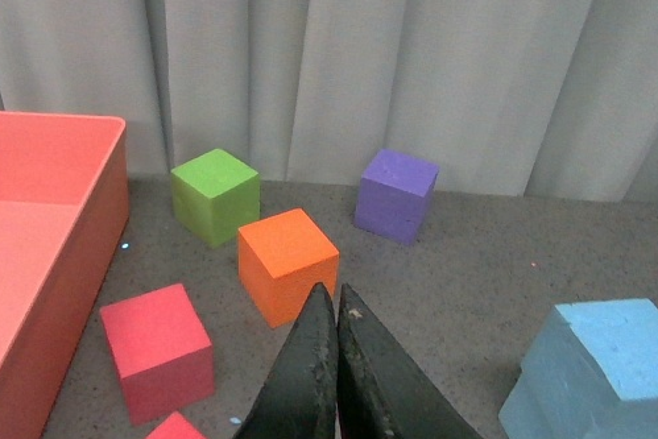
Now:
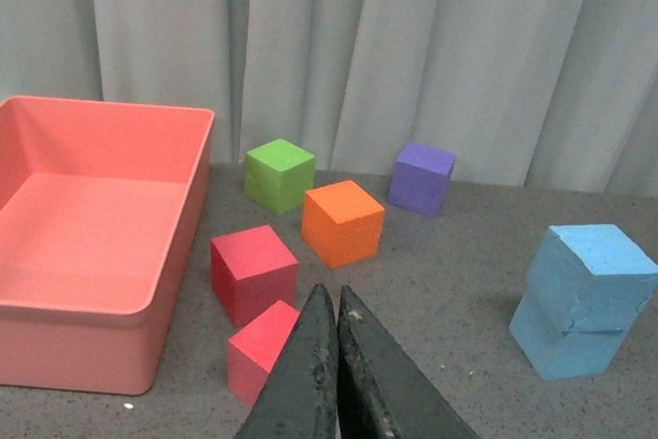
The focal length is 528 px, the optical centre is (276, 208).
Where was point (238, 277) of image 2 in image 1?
[124, 373]
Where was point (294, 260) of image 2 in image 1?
[206, 339]
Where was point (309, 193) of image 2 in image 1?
[242, 230]
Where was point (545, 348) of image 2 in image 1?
out of view
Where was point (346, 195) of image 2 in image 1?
[289, 234]
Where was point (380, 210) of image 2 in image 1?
[332, 254]
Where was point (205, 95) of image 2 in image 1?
[123, 94]
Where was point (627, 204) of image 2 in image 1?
[649, 218]
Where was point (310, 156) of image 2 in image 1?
[252, 173]
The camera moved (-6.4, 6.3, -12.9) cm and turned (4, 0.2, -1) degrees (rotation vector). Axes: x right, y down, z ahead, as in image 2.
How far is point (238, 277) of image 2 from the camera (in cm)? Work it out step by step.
In image 1: (124, 373)
Lens distortion: small
Without the rotation = (124, 373) rotated by (-4, -0.2, 1) degrees = (115, 412)
Shift in y = 412 - 277 = 135 px
Pixels from centre = 412 - 208 = 204 px
Depth = (focal length · move down - pixels from centre · move ahead) / shift = (528 · 6.3 - 204 · (-12.9)) / 135 = (3326.4 - (-2631.6)) / 135 = 5958 / 135 = 44.1 cm
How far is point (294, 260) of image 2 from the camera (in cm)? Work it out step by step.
In image 1: (206, 339)
Lens distortion: small
Without the rotation = (206, 339) rotated by (-4, -0.2, 1) degrees = (200, 378)
Shift in y = 378 - 260 = 118 px
Pixels from centre = 378 - 208 = 170 px
Depth = (focal length · move down - pixels from centre · move ahead) / shift = (528 · 6.3 - 170 · (-12.9)) / 118 = (3326.4 - (-2193)) / 118 = 5519.4 / 118 = 46.8 cm
